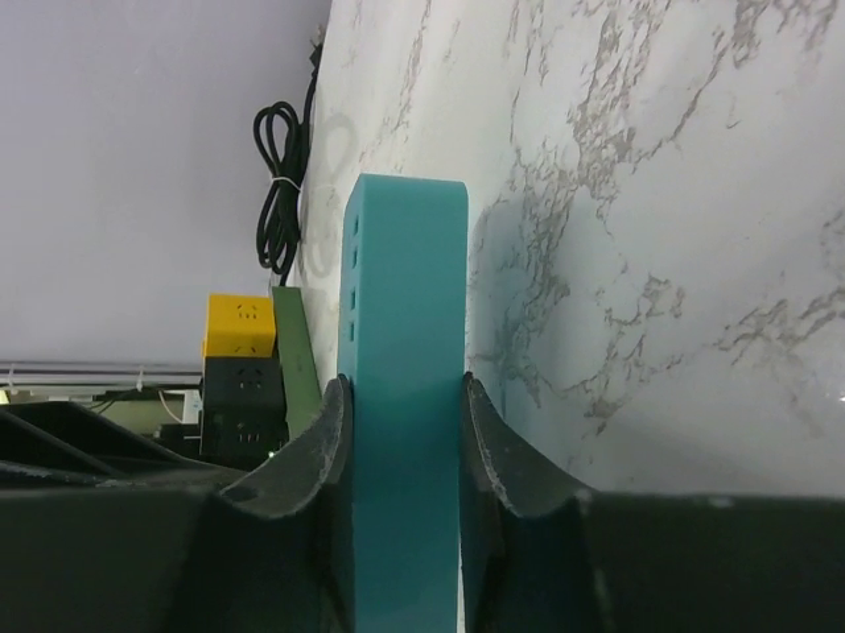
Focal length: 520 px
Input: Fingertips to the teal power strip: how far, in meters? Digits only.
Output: 0.034
